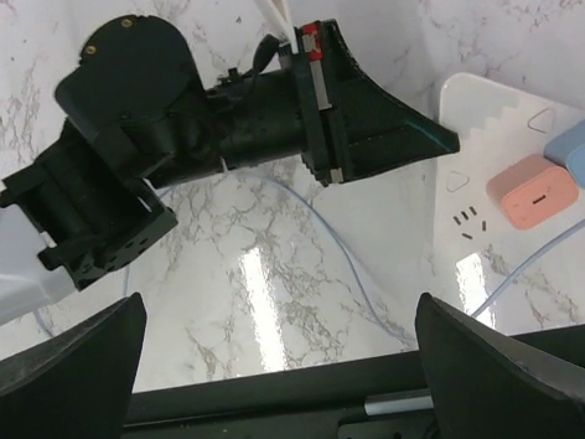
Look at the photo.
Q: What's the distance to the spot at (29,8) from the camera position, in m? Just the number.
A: 0.491
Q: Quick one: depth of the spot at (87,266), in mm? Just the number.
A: 287
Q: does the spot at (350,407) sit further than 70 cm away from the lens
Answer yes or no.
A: No
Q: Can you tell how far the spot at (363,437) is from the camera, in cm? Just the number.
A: 39.8
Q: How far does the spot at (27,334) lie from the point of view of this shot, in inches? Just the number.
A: 19.5
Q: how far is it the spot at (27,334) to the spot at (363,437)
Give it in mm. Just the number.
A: 357
